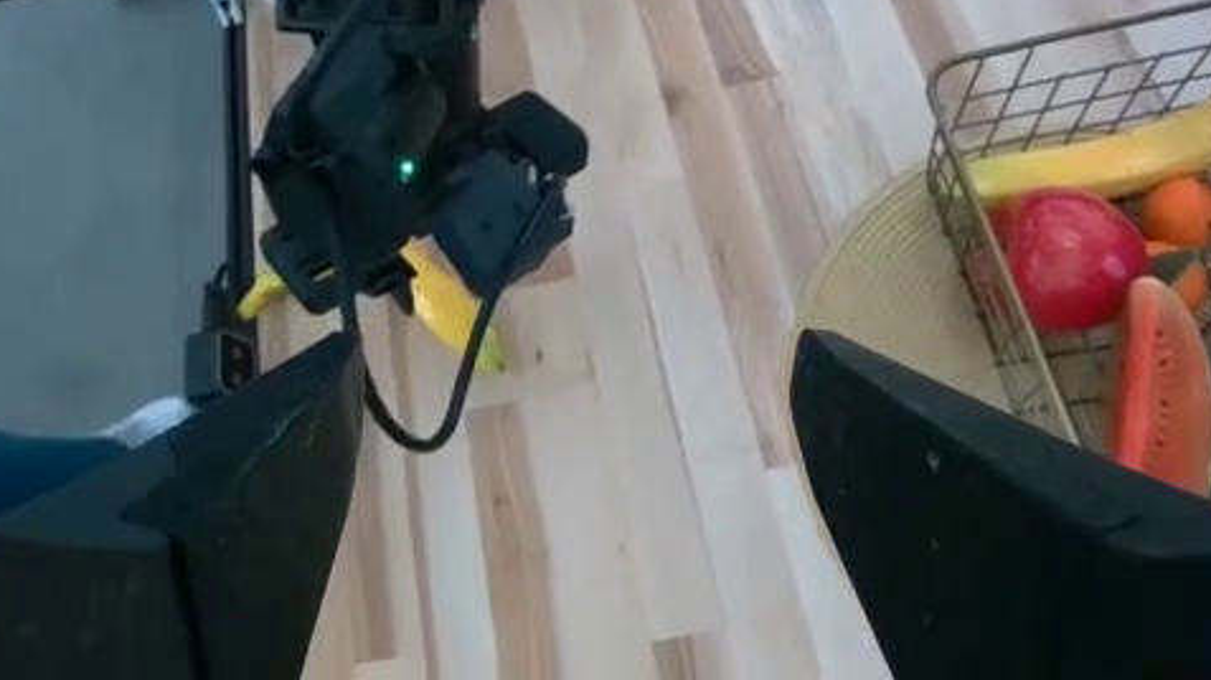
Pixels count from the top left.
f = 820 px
If only the left half of the picture were kept, would the orange-red wedge be cropped out?
=> Yes
With 12 o'clock as straight ahead, which is closer to the direction of the orange-red wedge for a viewer at the camera looking where it looks: 9 o'clock or 3 o'clock?
=> 3 o'clock
